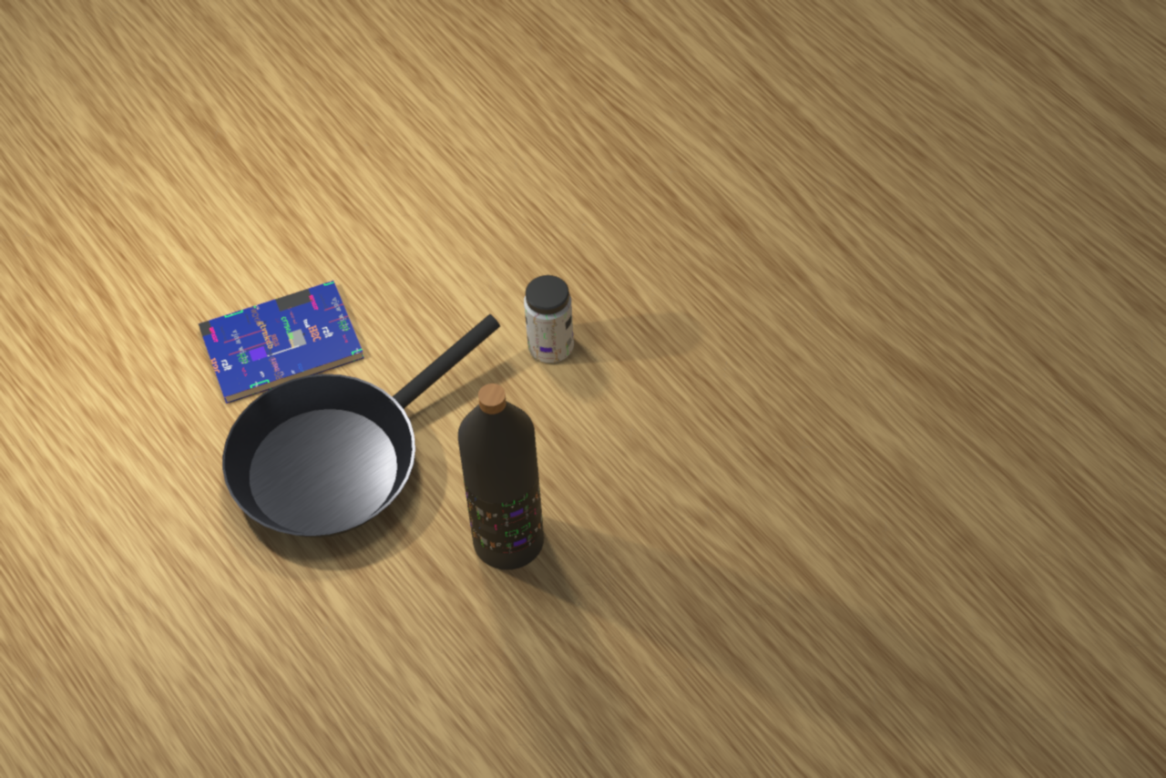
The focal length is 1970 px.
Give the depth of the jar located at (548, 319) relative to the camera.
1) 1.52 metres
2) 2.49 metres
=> 2)
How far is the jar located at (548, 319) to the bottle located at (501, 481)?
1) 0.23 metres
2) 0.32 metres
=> 2)
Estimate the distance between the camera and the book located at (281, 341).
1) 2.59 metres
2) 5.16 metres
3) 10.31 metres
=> 1)
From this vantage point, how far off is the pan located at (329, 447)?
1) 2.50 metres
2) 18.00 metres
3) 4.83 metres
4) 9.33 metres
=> 1)
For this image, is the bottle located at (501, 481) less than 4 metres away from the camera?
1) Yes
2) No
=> 1)
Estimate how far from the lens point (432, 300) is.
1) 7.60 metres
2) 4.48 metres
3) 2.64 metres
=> 3)
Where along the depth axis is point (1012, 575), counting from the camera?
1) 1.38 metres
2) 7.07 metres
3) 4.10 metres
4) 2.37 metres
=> 4)
